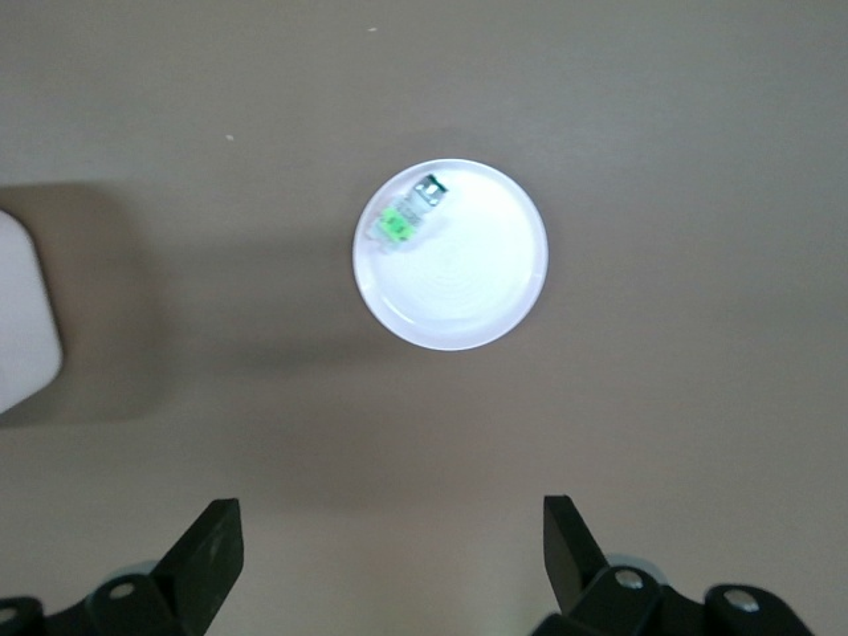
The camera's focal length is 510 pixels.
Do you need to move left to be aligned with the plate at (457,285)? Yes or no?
no
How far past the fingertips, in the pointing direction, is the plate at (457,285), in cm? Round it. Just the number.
36
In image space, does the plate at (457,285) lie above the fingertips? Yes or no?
yes
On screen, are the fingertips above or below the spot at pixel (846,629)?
above
